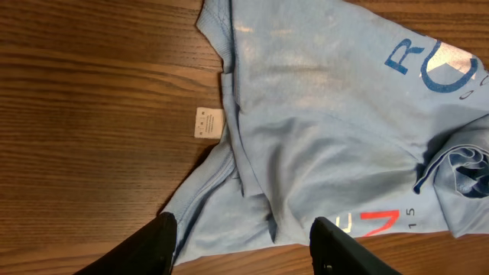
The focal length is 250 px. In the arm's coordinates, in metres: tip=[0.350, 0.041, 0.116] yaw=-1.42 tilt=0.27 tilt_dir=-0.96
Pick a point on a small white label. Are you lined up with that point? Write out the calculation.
Small white label: at (209, 117)
Going straight down, the gripper lands at: (209, 130)
Gap right in the image ≈ 0.000 m
Gap up in the image ≈ 0.011 m
Image right, in the arm's axes = (cos(yaw), sin(yaw)) = (cos(-1.42), sin(-1.42)) = (0.150, -0.989)
Image up, in the arm's axes = (-sin(yaw), cos(yaw)) = (0.989, 0.150)
Move = gap right * image right + gap up * image up = 0.000 * (0.150, -0.989) + 0.011 * (0.989, 0.150) = (0.011, 0.002) m
New position = tip + move = (0.350, 0.041) + (0.011, 0.002) = (0.361, 0.043) m
Length of the move = sqrt(0.011^2 + 0.002^2) = 0.011 m
Lined up (within 0.02 m)? 0.011 < 0.02, so yes
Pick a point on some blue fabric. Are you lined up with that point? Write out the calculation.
Blue fabric: at (354, 145)
Going straight down, the gripper lands at: (209, 130)
Gap right in the image ≈ 0.143 m
Gap up in the image ≈ -0.025 m
Image right, in the arm's axes = (cos(yaw), sin(yaw)) = (cos(-1.42), sin(-1.42)) = (0.150, -0.989)
Image up, in the arm's axes = (-sin(yaw), cos(yaw)) = (0.989, 0.150)
Move = gap right * image right + gap up * image up = 0.143 * (0.150, -0.989) + (-0.025) * (0.989, 0.150) = (-0.003, -0.145) m
New position = tip + move = (0.350, 0.041) + (-0.003, -0.145) = (0.347, -0.104) m
Length of the move = sqrt((-0.003)^2 + (-0.145)^2) = 0.145 m
Lined up (within 0.02 m)? 0.145 >= 0.02, so no
